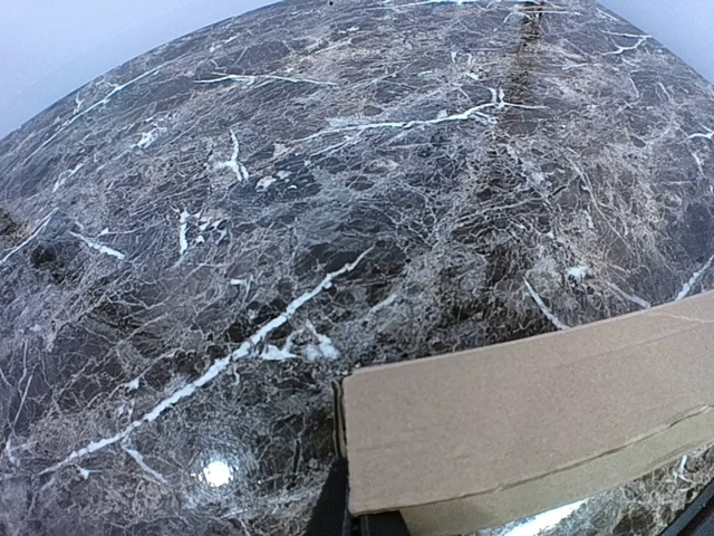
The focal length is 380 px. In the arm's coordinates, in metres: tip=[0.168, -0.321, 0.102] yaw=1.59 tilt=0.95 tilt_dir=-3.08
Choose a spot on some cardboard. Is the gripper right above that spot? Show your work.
Cardboard: pixel (472, 440)
Where the gripper would land: (368, 472)
Offset right in the image: about 0.027 m
Offset up in the image: about 0.005 m
Image right, in the arm's axes = (cos(yaw), sin(yaw)) = (cos(1.59), sin(1.59)) = (-0.019, 1.000)
Image up, in the arm's axes = (-sin(yaw), cos(yaw)) = (-1.000, -0.019)
Move = offset right * image right + offset up * image up = 0.027 * (-0.019, 1.000) + 0.005 * (-1.000, -0.019) = (-0.006, 0.027) m
Target = tip + move = (0.168, -0.321) + (-0.006, 0.027) = (0.162, -0.294) m
Distance to move = sqrt((-0.006)^2 + 0.027^2) = 0.028 m
Lined up (within 0.02 m)? 0.028 >= 0.02, so no
